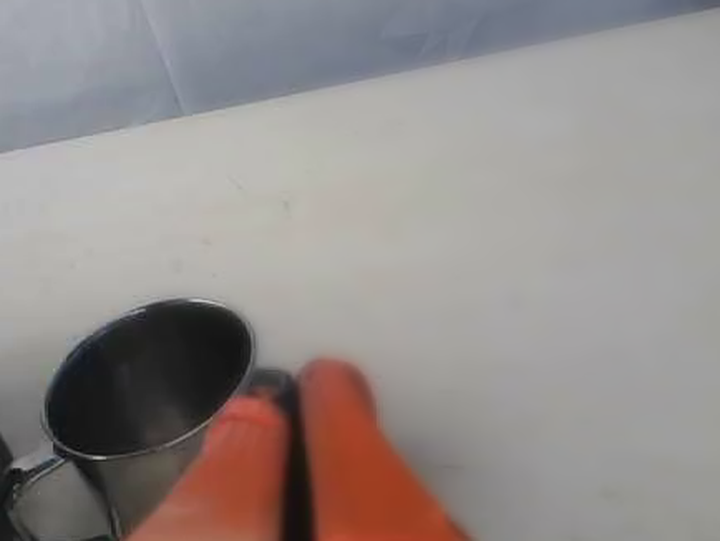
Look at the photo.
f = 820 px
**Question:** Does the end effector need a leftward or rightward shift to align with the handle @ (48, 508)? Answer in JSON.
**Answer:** {"value": "left"}

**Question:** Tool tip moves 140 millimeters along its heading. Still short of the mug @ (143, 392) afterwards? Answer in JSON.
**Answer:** {"value": true}

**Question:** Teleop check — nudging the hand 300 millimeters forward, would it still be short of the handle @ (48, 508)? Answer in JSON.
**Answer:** {"value": false}

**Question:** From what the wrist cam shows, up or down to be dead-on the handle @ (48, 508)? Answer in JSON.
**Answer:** {"value": "down"}

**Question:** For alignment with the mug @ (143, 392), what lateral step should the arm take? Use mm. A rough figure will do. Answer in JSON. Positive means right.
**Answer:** {"right_mm": -67}

